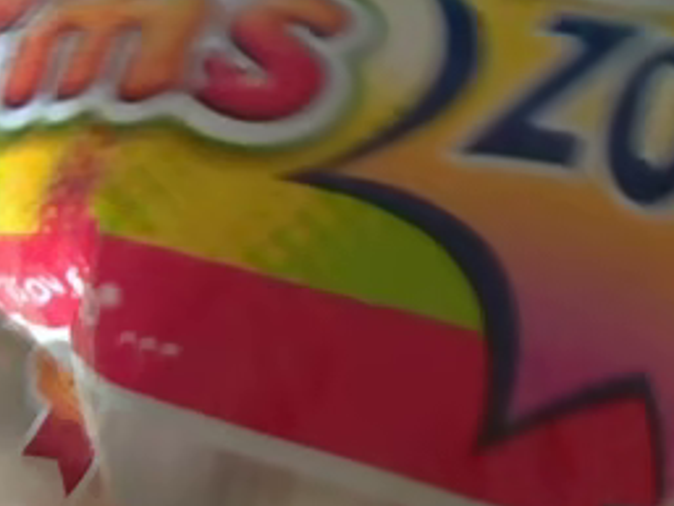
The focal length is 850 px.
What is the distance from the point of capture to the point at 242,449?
69 mm

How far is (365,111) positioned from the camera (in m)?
0.080

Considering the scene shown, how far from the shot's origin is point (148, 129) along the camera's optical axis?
0.267 feet

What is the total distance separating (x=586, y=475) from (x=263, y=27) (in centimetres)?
5.1

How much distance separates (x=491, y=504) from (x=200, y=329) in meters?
0.027

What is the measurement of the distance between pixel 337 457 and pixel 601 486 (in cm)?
2.2

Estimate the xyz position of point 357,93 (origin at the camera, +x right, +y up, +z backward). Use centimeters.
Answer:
(0.2, 1.5, -8.1)

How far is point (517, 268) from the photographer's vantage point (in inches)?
2.93

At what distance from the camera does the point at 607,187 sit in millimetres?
79

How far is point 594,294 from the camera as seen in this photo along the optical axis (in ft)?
0.247

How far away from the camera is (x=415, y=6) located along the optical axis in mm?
85

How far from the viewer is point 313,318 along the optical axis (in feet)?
0.236

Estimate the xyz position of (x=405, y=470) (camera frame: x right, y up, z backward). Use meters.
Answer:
(0.005, -0.017, -0.068)

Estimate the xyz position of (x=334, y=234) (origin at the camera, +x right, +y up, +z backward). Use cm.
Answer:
(0.0, 0.2, -7.4)

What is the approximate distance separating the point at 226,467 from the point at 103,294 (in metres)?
0.019

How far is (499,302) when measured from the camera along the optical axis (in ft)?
0.240

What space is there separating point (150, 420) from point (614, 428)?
0.126 feet
